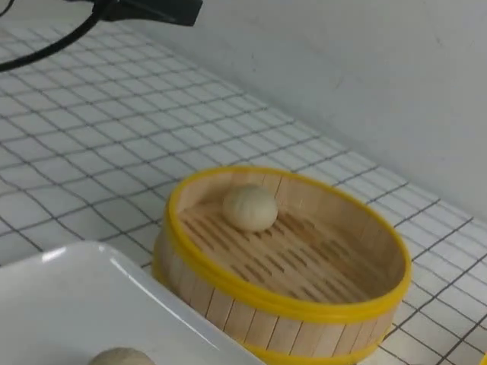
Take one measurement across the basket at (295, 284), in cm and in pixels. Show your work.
Real size ≈ 22.3 cm
Edges: (179, 184), (384, 334)
Apparent size = √((384 - 179)² + (334 - 184)²) = 254 px
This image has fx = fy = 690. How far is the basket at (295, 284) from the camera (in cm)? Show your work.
Distance = focal length × real size / apparent size = 690 × 22.3 / 254 = 60.6 cm
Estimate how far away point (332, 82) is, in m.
0.951
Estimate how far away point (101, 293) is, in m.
0.554
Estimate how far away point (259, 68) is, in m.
1.027
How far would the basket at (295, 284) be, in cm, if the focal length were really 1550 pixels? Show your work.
Distance = focal length × real size / apparent size = 1550 × 22.3 / 254 = 136.1 cm
